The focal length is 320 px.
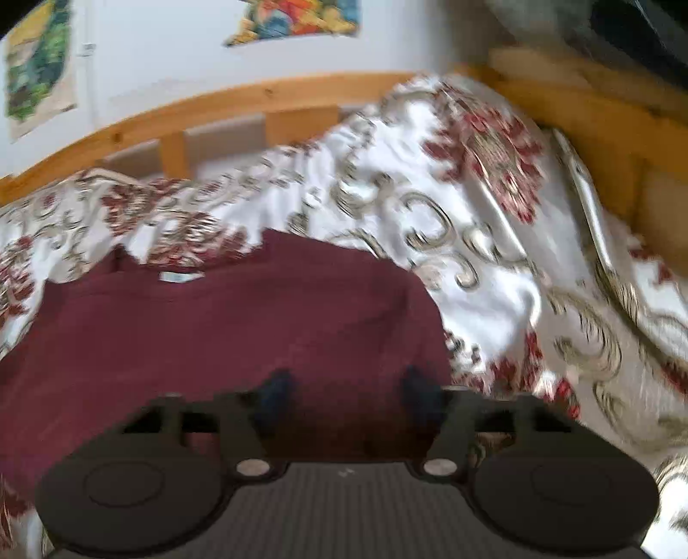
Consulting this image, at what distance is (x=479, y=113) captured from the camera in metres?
0.282

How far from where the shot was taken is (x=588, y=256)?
216 millimetres

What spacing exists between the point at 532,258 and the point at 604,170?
0.167 metres

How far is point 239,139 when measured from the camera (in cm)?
47.0

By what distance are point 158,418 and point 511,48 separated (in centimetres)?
60.8

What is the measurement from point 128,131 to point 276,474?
0.594 meters

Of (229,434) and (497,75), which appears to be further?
(497,75)

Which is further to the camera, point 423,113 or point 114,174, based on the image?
point 114,174

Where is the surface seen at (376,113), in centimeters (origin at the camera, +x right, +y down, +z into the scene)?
(3.8, -24.4, 37.0)

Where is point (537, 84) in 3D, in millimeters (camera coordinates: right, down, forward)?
(264, -297, 311)

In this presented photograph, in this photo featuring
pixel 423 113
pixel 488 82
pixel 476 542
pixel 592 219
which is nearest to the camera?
pixel 476 542

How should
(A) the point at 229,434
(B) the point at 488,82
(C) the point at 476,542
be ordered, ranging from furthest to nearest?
(B) the point at 488,82 → (A) the point at 229,434 → (C) the point at 476,542

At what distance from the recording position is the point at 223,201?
36.9cm

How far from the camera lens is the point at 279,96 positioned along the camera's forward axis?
415 millimetres

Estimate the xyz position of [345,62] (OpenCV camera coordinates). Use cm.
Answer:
(-0.4, -41.4, 44.9)

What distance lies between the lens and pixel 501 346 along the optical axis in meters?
0.161

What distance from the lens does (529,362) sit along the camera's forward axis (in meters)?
0.127

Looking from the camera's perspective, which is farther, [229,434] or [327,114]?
[327,114]

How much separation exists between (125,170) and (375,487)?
645mm

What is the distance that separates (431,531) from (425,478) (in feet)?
0.046

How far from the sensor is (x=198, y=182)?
440mm

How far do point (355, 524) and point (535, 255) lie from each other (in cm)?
25.1

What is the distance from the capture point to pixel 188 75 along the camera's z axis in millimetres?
416
